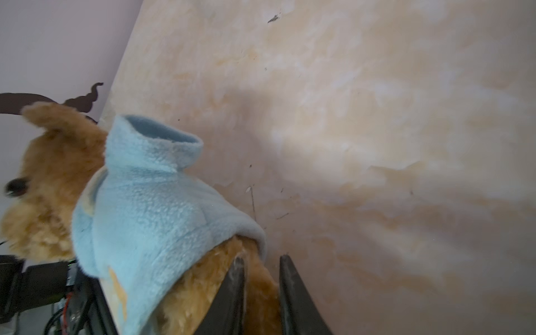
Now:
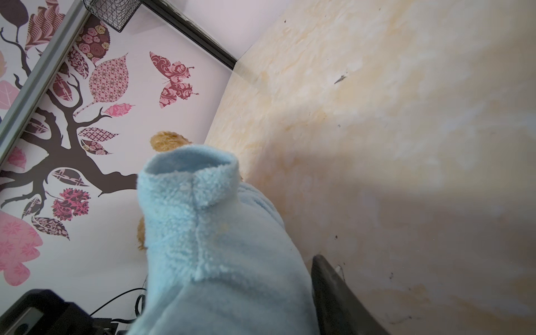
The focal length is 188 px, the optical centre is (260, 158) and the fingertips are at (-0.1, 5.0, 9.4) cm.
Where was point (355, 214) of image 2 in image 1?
[267, 148]
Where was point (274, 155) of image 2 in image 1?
[204, 90]
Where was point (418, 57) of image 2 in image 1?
[334, 16]
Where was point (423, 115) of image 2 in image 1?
[325, 71]
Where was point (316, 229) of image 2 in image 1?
[236, 160]
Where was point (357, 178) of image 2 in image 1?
[272, 119]
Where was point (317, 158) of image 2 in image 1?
[243, 97]
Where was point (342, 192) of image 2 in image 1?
[260, 130]
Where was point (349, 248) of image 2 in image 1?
[259, 173]
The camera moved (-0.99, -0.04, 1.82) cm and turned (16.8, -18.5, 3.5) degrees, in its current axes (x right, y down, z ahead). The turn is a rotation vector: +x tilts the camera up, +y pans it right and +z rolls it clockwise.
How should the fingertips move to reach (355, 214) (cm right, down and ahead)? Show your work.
Match in image 1: (267, 148)
Lens distortion: small
Without the rotation = (267, 148) rotated by (-16.8, 18.5, -3.5) degrees = (333, 203)
Shift in x = 333 − 355 = -22 px
Pixels from centre = 333 − 260 = 73 px
Depth = (focal length × move right − pixels from centre × move ahead) ÷ shift = (188 × (-0.99) − 73 × 1.82) ÷ (-22) = (-186.12 − 132.86) ÷ (-22) = -318.98 ÷ (-22) = 14.5 cm
Right of the camera ≈ 7.4 cm
Down from the camera ≈ 4.1 cm
Offset = (right, down, depth) − fingertips = (7.4, 4.1, 14.5) − (-0.1, 5.0, 9.4) = (7.5, -0.9, 5.1) cm
Is that point where the fingertips would close? no
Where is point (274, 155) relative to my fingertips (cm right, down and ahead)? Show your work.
Match in image 1: (204, 90)
Lens distortion: small
Without the rotation = (204, 90) rotated by (-16.8, 18.5, -3.5) degrees = (266, 151)
Shift in x = 266 − 274 = -8 px, too small to triangulate
Depth ≈ 26.6 cm
Right of the camera = (x − centre x) × depth ÷ focal length = (274 − 260) × 26.6 ÷ 188 = 2.0 cm
Down from the camera = (y − centre y) × depth ÷ focal length = (155 − 158) × 26.6 ÷ 188 = -0.4 cm
Offset = (right, down, depth) − fingertips = (2.0, -0.4, 26.6) − (-0.1, 5.0, 9.4) = (2.1, -5.4, 17.2) cm
Is that point where the fingertips would close? no
